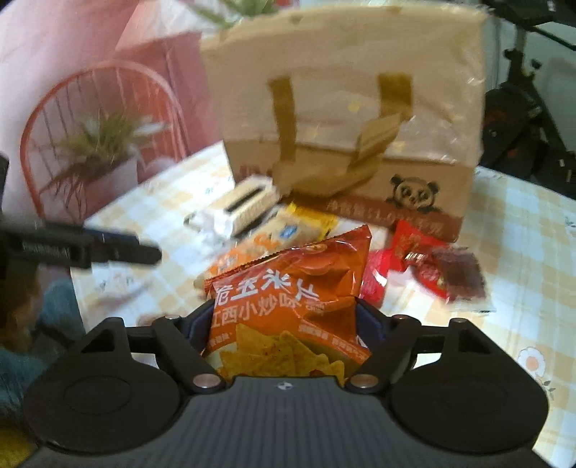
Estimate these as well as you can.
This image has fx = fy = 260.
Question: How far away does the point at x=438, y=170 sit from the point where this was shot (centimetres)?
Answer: About 19.8cm

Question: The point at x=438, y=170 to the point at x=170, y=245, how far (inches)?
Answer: About 12.2in

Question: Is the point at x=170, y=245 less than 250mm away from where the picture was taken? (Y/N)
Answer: N

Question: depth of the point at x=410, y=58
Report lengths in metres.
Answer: About 0.152m

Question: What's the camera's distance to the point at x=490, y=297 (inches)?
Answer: About 6.9in

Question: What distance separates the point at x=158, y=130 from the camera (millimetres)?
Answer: About 546mm

